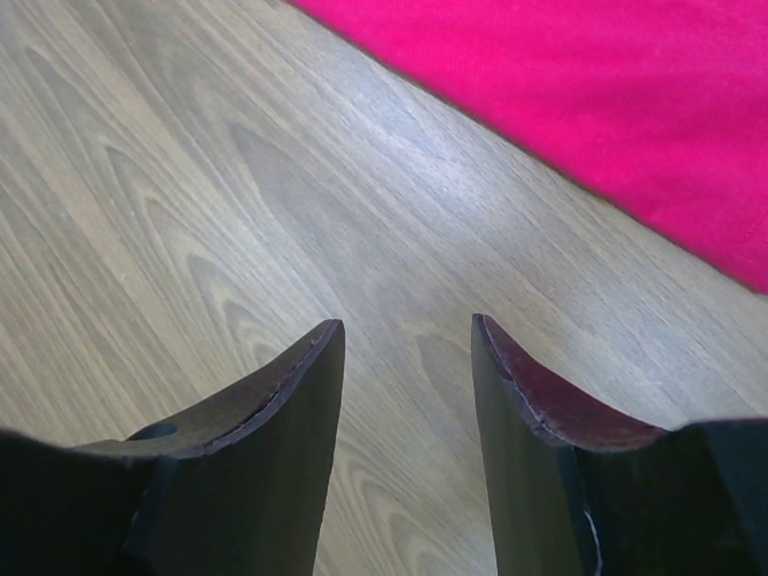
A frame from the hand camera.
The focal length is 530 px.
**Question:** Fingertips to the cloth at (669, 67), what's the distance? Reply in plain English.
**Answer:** Approximately 181 mm.

